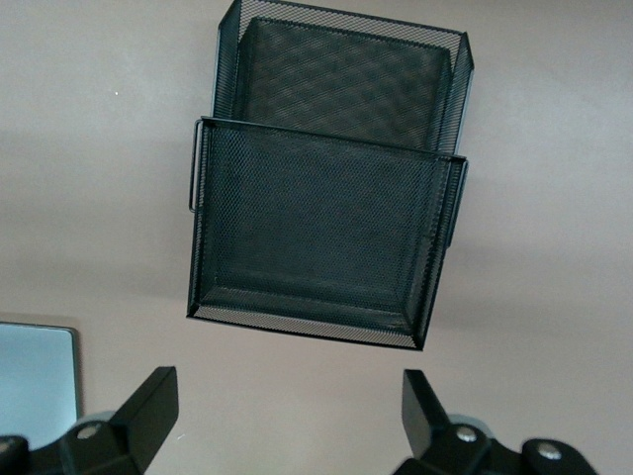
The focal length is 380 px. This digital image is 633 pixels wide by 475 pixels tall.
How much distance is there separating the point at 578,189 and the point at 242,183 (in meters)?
0.44

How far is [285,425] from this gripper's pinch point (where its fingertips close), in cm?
48.7

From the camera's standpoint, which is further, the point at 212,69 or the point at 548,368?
the point at 548,368

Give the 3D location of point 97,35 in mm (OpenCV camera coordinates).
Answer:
(-279, -257, 477)

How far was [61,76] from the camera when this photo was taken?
0.49 metres

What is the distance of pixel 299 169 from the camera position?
0.39m

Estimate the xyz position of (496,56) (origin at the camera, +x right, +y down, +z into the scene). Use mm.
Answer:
(222, -229, 477)

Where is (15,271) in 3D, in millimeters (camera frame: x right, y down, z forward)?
(-436, 47, 544)

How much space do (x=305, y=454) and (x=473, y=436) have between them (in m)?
0.58

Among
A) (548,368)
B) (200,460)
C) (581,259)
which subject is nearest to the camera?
(581,259)

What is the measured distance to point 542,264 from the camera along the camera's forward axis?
53.2 cm

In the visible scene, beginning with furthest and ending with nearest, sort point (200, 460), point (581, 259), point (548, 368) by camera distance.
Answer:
point (200, 460)
point (548, 368)
point (581, 259)

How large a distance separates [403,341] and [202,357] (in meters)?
0.32

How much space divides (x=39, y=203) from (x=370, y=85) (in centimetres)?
47.6

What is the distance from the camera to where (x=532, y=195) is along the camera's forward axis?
51.2 centimetres

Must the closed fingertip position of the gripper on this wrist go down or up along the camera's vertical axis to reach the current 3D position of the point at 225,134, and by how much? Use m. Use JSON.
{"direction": "up", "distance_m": 0.159}

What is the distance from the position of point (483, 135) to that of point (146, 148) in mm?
443

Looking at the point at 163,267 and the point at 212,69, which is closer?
the point at 212,69

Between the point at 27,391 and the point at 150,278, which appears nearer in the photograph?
the point at 150,278

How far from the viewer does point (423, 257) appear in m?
0.42

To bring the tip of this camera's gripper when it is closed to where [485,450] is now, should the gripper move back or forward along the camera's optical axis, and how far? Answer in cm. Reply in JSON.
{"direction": "back", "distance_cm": 6.5}

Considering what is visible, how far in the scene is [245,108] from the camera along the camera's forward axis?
0.49m

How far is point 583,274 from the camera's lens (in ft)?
1.75

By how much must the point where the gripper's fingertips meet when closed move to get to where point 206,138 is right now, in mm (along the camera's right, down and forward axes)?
(-96, -155, 197)

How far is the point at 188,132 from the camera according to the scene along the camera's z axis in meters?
0.50

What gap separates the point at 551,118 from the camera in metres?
0.49

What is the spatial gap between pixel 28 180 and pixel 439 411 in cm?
60.4
